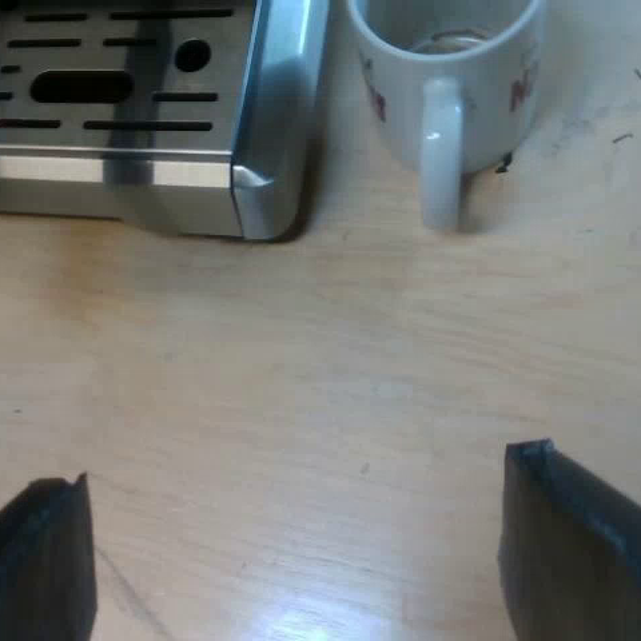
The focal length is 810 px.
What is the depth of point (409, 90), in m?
0.346
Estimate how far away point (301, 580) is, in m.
0.368
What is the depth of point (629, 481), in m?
0.351
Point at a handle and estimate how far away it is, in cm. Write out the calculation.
Location: (442, 94)
Edges: (437, 228), (445, 78)
Apparent size = √((445 − 437)² + (228 − 78)²) = 150 px
Physical size ≈ 6.6 cm
Distance from the camera = focal length × physical size ÷ apparent size = 810 × 6.6 ÷ 150 = 35.6 cm
